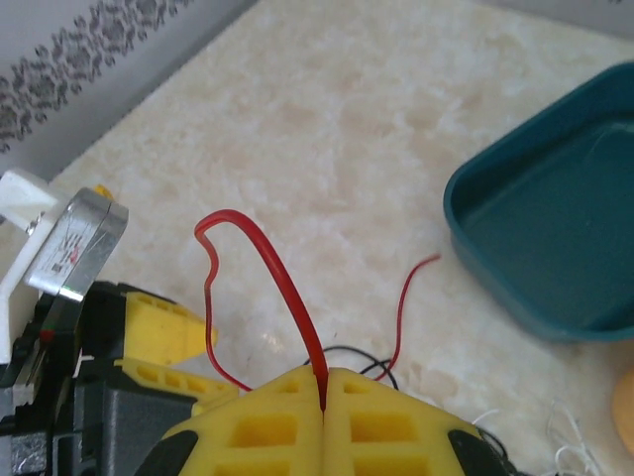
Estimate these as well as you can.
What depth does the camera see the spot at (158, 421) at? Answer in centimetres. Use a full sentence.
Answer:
In this image, the depth of the spot at (158, 421) is roughly 16.1 cm.
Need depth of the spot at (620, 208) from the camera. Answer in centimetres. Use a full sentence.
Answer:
Seen from the camera, the spot at (620, 208) lies at a depth of 33.4 cm.
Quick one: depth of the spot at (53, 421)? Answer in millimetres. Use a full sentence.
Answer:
The spot at (53, 421) appears at a camera distance of 157 mm.
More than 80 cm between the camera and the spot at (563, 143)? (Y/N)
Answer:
N
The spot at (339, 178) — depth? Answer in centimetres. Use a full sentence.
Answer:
The range from the camera to the spot at (339, 178) is 41.4 cm.
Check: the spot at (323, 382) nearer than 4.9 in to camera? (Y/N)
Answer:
Y
